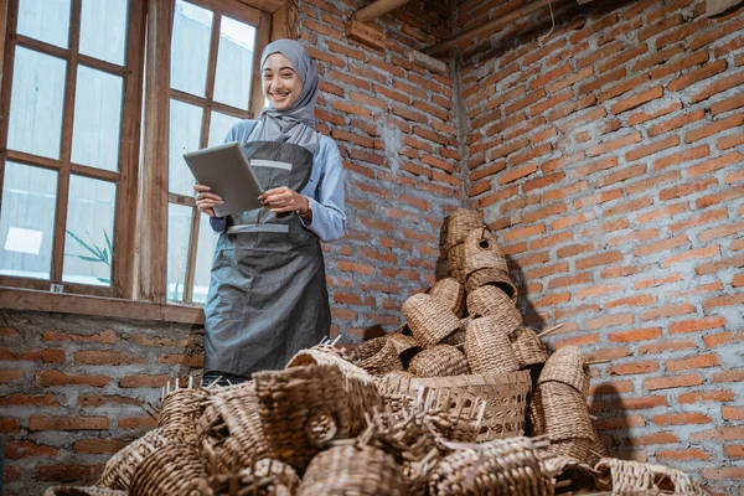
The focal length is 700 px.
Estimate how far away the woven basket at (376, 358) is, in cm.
333.4
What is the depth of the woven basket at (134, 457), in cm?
188.8
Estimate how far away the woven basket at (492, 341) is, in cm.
324.6
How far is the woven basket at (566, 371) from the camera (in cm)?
330.9
